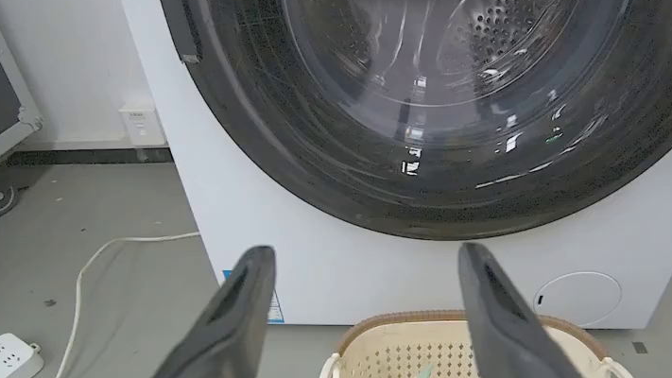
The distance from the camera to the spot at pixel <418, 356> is 0.545 m.
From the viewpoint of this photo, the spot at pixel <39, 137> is 1.274 m away.
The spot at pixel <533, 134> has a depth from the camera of 0.451 m.
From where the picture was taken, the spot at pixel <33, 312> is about 0.838 m away.
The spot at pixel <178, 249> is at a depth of 0.939 m.
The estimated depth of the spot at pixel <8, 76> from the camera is 1.098 m.
